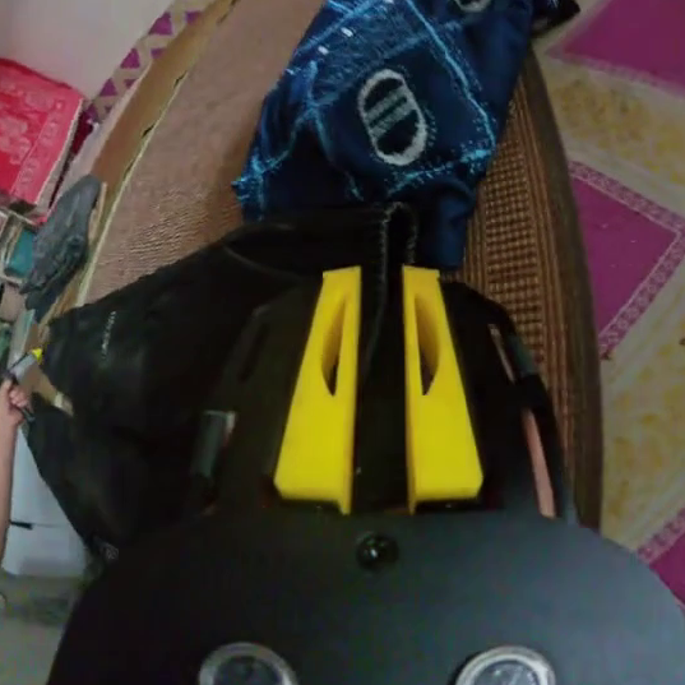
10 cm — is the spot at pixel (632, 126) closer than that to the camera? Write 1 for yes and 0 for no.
0
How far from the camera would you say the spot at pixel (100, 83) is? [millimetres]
2193 mm
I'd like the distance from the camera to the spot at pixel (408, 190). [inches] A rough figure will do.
11 in
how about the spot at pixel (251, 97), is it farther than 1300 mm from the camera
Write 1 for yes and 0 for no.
0
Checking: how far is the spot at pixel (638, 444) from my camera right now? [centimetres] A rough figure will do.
21 cm
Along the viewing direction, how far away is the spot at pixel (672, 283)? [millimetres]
207 mm
